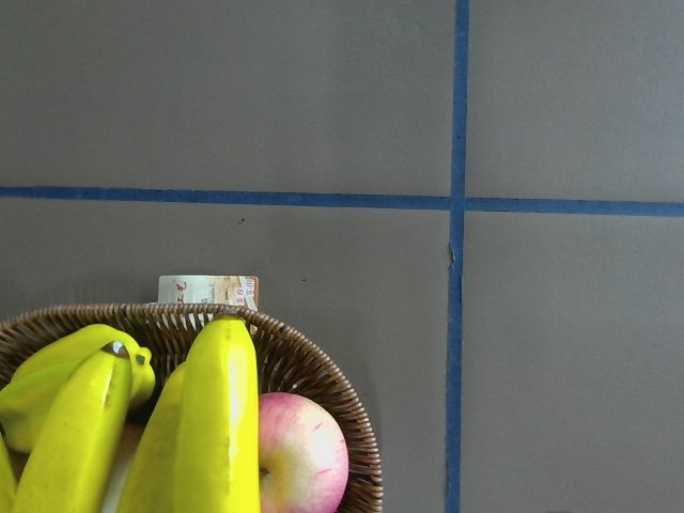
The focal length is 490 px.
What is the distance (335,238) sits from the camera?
1.195 ft

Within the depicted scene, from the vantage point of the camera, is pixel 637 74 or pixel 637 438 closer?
pixel 637 438

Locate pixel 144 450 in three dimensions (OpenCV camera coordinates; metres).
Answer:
(-0.113, 0.111, 0.280)

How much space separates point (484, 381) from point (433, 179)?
0.489 ft

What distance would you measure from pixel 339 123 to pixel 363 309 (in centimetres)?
14.1

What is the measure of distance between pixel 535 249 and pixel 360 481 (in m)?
0.20

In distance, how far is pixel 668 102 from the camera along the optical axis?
1.171 ft

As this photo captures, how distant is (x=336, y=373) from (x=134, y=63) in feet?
0.95

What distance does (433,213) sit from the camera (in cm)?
36.1

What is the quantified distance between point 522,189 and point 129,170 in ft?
0.97

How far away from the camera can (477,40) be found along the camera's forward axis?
14.65 inches

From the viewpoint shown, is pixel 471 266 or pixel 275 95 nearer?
pixel 471 266

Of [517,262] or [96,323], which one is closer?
[96,323]

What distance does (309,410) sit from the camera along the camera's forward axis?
11.32 inches

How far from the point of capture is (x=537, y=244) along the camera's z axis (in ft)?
1.16

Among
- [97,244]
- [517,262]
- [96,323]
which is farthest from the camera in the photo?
[97,244]

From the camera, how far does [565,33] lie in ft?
1.21

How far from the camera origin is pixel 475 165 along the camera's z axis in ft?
1.19

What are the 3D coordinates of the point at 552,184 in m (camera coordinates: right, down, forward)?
(0.151, -0.051, 0.357)

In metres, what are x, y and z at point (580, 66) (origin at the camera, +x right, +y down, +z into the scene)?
(0.175, -0.139, 0.364)

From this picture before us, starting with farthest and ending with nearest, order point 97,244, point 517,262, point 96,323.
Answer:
point 97,244, point 517,262, point 96,323

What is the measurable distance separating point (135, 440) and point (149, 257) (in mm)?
134

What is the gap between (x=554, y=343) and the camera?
346mm
